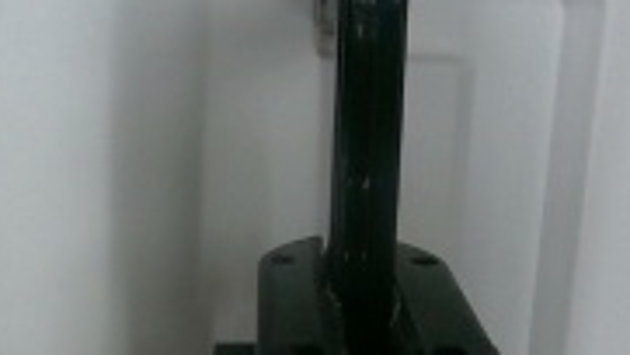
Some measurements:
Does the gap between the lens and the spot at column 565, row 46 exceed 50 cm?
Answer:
No
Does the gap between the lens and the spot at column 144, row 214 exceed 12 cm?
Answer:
Yes
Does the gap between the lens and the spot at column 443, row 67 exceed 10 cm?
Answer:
Yes
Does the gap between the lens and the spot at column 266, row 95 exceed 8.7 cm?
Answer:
Yes
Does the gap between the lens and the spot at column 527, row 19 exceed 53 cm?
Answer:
No
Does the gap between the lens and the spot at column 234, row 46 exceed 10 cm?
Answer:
Yes
